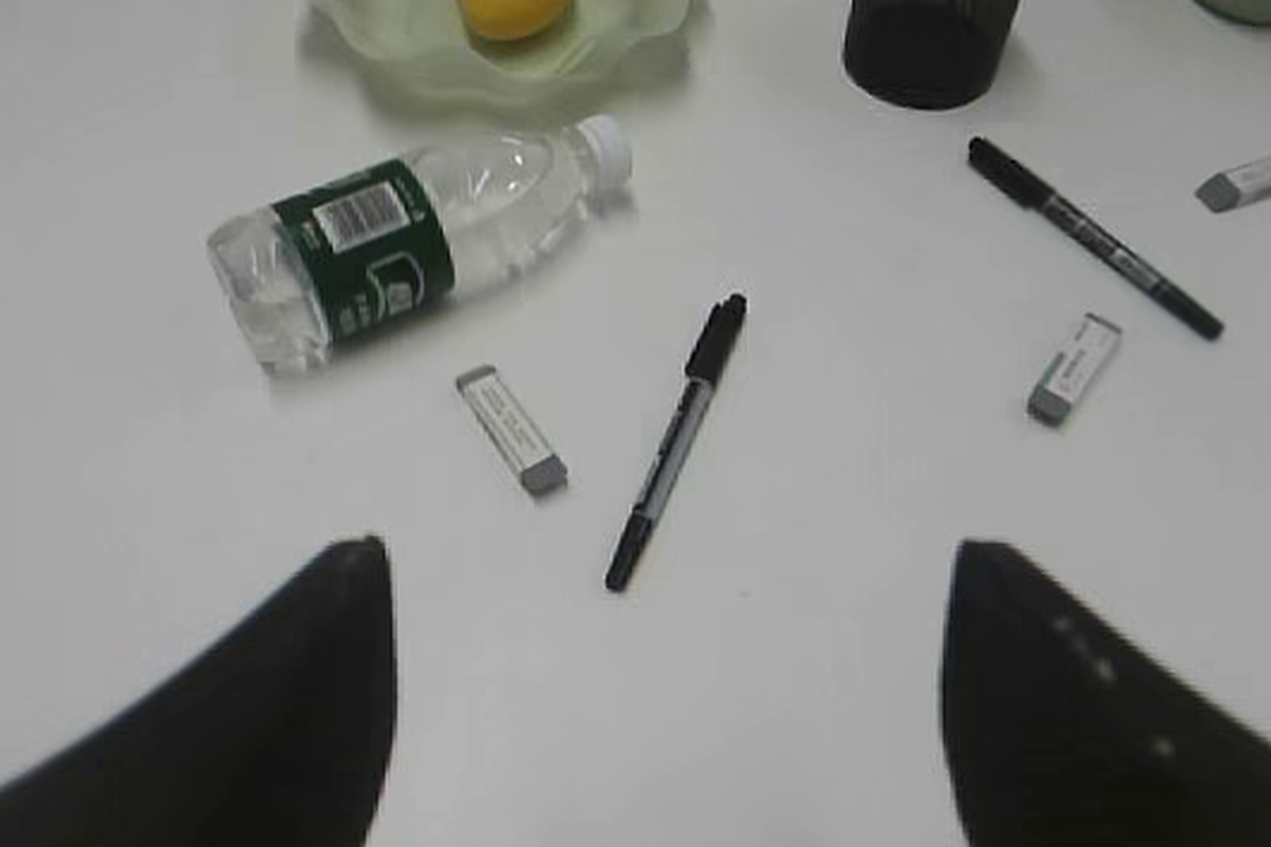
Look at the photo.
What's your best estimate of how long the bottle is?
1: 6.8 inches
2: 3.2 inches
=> 1
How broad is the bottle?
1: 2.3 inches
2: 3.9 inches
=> 1
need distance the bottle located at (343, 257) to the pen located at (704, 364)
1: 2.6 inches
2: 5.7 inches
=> 2
